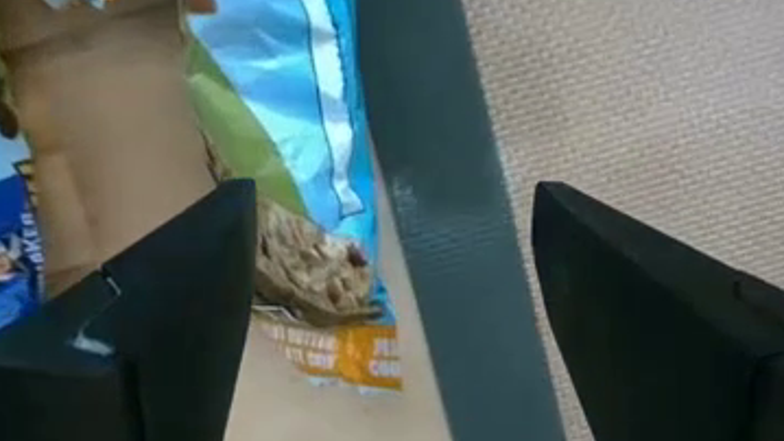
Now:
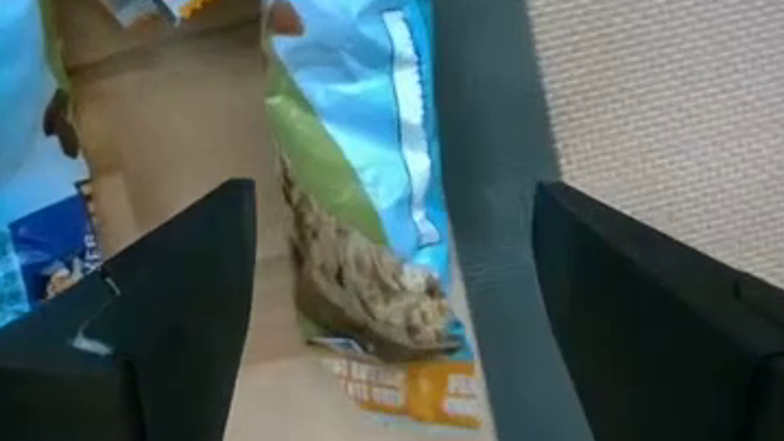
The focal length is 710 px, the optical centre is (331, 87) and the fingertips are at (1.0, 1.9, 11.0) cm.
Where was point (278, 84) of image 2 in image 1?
[196, 62]
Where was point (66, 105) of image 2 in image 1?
[2, 89]
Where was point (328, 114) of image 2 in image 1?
[247, 90]
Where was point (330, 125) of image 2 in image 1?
[250, 101]
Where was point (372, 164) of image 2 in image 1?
[292, 138]
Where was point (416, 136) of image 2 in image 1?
[336, 109]
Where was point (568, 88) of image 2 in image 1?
[499, 55]
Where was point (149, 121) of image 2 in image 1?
[84, 101]
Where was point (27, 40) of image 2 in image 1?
out of view
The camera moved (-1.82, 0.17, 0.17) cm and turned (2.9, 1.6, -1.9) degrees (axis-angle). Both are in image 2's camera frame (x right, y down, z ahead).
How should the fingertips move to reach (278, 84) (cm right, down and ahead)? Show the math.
Match in image 1: (196, 62)
Lens distortion: small
Without the rotation = (196, 62) rotated by (-2.9, -1.6, 1.9) degrees = (176, 93)
Parallax in x = 176 - 278 = -102 px
Pixels from centre = 176 - 331 = -155 px
Depth = (focal length * move right - pixels from centre * move ahead) / parallax = (710 * (-1.82) - (-155) * 0.17) / (-102) = (-1292.2 - (-26.35)) / (-102) = -1265.85 / (-102) = 12.4 cm
Right of the camera = (x - centre x) * depth / focal length = (278 - 331) * 12.4 / 710 = -0.9 cm
Down from the camera = (y - centre y) * depth / focal length = (84 - 87) * 12.4 / 710 = -0.1 cm
Offset = (right, down, depth) - fingertips = (-0.9, -0.1, 12.4) - (1.0, 1.9, 11.0) = (-1.9, -2.0, 1.4) cm
Would closing now pinch that exact spot? no
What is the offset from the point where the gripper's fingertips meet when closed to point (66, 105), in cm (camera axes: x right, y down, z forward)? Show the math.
Match in image 1: (2, 89)
Lens distortion: small
Without the rotation = (2, 89) rotated by (-2.9, -1.6, 1.9) degrees = (-23, 114)
Parallax in x = -23 - 66 = -89 px
Pixels from centre = -23 - 331 = -354 px
Depth = (focal length * move right - pixels from centre * move ahead) / parallax = (710 * (-1.82) - (-354) * 0.17) / (-89) = (-1292.2 - (-60.18)) / (-89) = -1232.02 / (-89) = 13.8 cm
Right of the camera = (x - centre x) * depth / focal length = (66 - 331) * 13.8 / 710 = -5.2 cm
Down from the camera = (y - centre y) * depth / focal length = (105 - 87) * 13.8 / 710 = 0.3 cm
Offset = (right, down, depth) - fingertips = (-5.2, 0.3, 13.8) - (1.0, 1.9, 11.0) = (-6.2, -1.6, 2.8) cm
Would closing now pinch that exact spot? no
